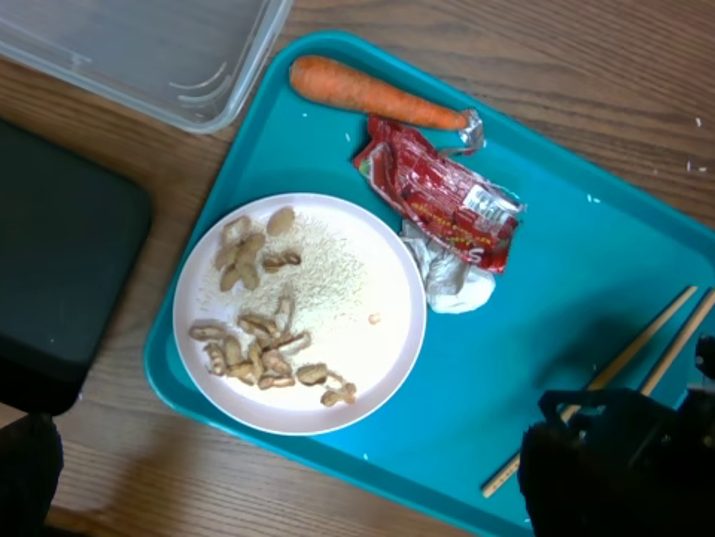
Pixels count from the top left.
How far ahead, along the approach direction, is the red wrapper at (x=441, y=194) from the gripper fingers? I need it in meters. roughly 0.264 m
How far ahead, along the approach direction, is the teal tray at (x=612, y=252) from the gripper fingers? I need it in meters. roughly 0.275 m
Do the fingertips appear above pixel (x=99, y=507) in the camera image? yes
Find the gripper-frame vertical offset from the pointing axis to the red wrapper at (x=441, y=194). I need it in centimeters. 3.2 cm down
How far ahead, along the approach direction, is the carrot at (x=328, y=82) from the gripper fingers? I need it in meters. roughly 0.269 m
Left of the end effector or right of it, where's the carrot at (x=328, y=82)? right
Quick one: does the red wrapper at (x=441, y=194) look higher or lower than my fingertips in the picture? higher
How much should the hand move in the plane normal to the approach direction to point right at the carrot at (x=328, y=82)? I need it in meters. 0.024 m to the right / 0.043 m up
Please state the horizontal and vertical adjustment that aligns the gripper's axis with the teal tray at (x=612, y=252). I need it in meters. 0.253 m to the right / 0.082 m down
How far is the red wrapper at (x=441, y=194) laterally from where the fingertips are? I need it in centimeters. 10.7 cm to the right
